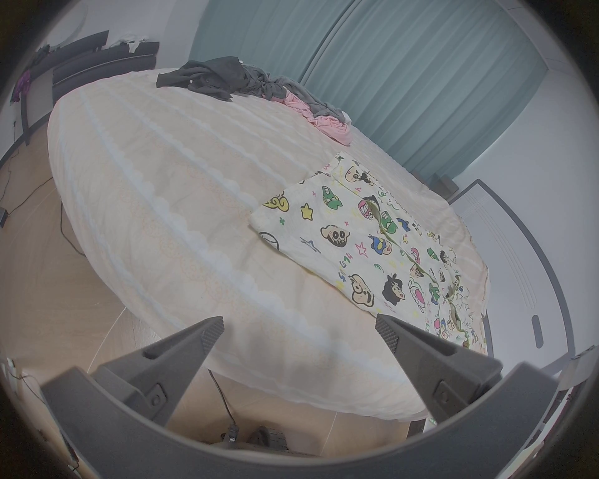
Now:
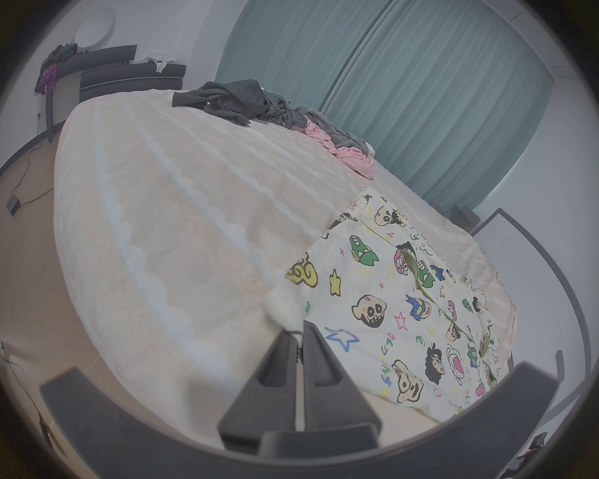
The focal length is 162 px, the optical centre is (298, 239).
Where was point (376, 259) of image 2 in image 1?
[341, 205]
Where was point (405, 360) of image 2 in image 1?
[363, 276]
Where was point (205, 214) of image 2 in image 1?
[207, 173]
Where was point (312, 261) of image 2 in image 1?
[286, 196]
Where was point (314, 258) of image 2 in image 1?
[289, 194]
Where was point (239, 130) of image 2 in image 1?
[223, 105]
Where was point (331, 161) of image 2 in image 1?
[309, 129]
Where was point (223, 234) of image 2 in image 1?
[223, 186]
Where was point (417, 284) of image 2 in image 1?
[380, 229]
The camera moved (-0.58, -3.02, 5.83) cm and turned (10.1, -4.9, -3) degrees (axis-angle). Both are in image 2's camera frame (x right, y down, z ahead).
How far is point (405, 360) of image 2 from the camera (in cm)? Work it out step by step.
In image 1: (363, 276)
Lens distortion: too large to triangulate
Depth by eye ≈ 10.9 cm
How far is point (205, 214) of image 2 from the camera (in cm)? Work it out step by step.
In image 1: (207, 173)
Lens distortion: too large to triangulate
Depth by eye ≈ 13.4 cm
